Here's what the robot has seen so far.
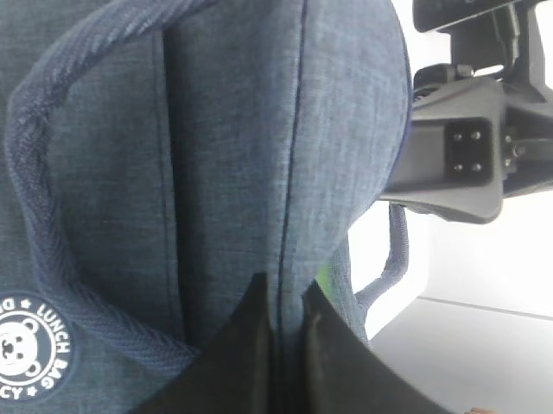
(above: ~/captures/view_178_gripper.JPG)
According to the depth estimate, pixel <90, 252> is five inches from the camera.
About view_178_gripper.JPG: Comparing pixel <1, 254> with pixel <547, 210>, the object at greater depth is pixel <547, 210>.
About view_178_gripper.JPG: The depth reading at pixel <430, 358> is forty-two inches.
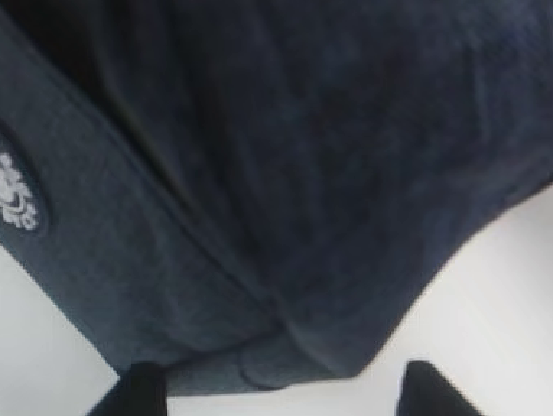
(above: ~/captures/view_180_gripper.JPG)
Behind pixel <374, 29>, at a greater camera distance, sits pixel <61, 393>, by seven inches.
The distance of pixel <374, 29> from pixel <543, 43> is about one inch.
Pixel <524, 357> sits twelve inches from the camera.
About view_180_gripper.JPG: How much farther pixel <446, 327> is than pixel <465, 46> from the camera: eight inches.
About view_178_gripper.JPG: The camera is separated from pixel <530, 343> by thirty-eight inches.
